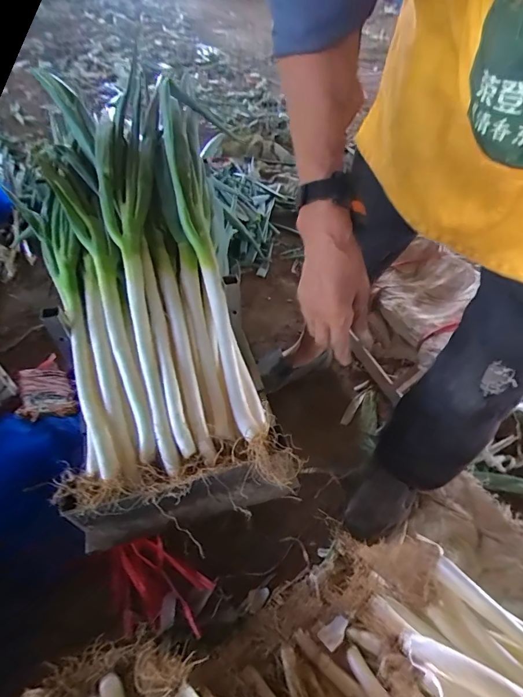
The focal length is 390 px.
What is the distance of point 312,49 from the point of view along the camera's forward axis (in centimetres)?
36.9

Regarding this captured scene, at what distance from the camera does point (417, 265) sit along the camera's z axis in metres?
1.011

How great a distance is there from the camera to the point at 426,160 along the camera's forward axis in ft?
1.561

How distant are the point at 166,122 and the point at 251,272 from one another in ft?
2.376

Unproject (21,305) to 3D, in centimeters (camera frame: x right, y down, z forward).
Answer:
(-84.7, -15.2, 136.2)

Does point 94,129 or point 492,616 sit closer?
point 492,616

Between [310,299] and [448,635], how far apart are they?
50.6 cm

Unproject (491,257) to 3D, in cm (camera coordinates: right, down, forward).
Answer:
(27.1, -10.7, 45.6)

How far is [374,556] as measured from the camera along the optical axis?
73.9cm

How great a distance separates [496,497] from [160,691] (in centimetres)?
72.3

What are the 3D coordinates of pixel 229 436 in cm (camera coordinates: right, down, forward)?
(-4.5, 12.3, 54.1)

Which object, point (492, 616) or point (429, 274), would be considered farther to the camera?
point (429, 274)

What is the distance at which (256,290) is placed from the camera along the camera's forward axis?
134.9cm

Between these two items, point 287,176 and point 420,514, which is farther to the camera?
point 287,176

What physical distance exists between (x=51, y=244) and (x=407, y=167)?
20.21 inches

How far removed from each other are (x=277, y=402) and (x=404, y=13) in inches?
32.32

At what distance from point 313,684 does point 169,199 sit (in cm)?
76.3

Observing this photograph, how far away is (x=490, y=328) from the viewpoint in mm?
460

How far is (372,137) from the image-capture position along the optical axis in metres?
0.556

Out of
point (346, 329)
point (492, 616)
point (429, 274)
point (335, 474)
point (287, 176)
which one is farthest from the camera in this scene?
point (287, 176)

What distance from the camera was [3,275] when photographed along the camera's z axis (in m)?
1.445

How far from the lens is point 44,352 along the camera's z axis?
1.170m

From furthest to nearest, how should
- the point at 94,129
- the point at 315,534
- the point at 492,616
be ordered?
the point at 315,534
the point at 94,129
the point at 492,616
